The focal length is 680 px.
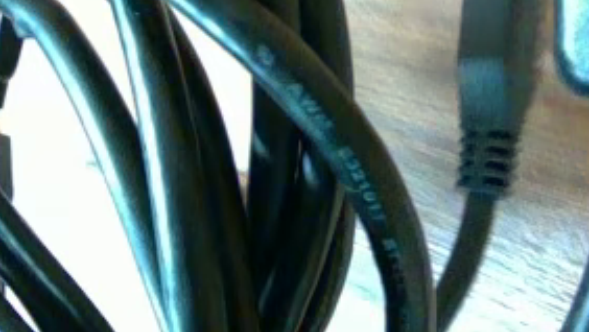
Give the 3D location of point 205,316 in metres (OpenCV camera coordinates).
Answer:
(-0.010, 0.018, 0.079)

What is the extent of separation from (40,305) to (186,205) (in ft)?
0.182

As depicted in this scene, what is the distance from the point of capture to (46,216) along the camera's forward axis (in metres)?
0.321

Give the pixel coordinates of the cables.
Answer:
(174, 140)

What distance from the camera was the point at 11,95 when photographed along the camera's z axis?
32.0 centimetres

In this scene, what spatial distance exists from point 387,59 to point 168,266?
0.098m

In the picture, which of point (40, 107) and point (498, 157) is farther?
point (40, 107)

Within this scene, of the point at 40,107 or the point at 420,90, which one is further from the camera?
the point at 40,107

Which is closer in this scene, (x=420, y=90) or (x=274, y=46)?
(x=274, y=46)

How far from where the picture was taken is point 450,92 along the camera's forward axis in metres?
0.153

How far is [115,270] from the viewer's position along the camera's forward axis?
28.1cm

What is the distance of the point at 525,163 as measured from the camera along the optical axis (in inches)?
5.71

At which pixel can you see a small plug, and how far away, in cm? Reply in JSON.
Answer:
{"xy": [485, 76], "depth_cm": 13.9}

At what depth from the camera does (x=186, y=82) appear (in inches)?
3.18

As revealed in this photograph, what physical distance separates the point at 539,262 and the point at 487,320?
0.068ft

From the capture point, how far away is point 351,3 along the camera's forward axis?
0.545ft

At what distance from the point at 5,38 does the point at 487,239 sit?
108 mm

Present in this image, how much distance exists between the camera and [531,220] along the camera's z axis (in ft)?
0.481

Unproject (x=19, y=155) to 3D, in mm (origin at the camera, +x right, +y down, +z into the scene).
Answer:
(-138, -5, 329)
